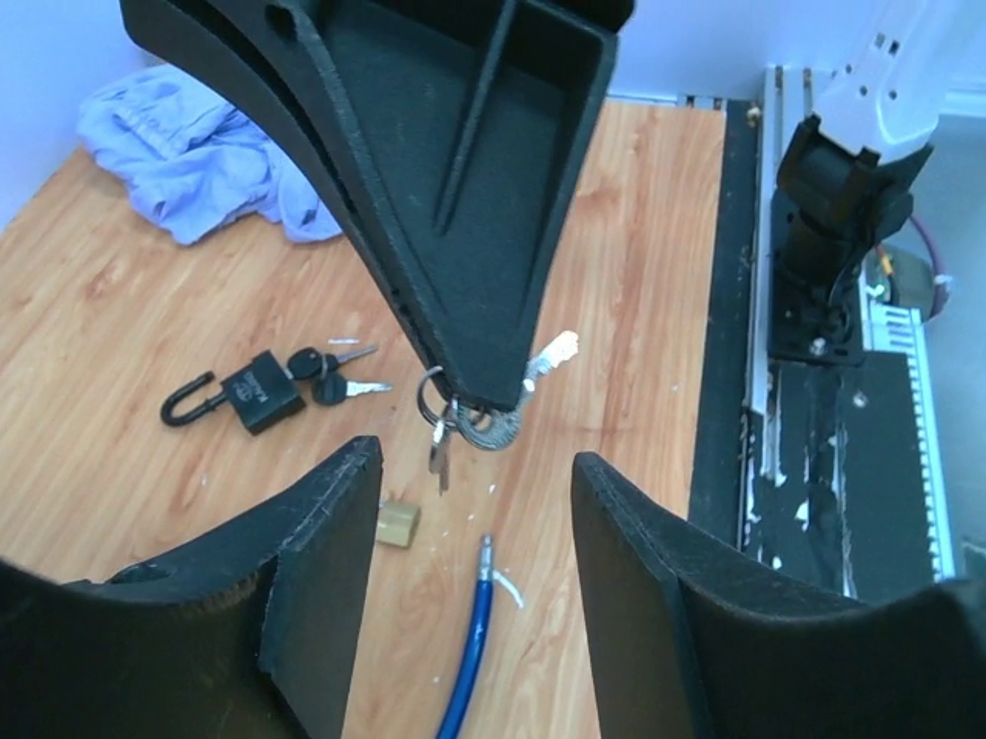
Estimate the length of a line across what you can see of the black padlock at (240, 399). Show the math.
Actual size ≈ 10.8 cm
Opposite edges: (168, 425), (292, 382)
Apparent size = √((292 − 168)² + (425 − 382)²) = 131 px
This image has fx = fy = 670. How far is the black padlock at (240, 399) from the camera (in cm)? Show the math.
Distance from the camera = focal length × actual size ÷ apparent size = 670 × 10.8 ÷ 131 = 55.2 cm
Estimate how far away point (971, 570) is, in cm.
42.4
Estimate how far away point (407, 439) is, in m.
0.51
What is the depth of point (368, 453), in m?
0.14
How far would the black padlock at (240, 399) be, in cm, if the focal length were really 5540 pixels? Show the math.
Distance from the camera = focal length × actual size ÷ apparent size = 5540 × 10.8 ÷ 131 = 456.7 cm
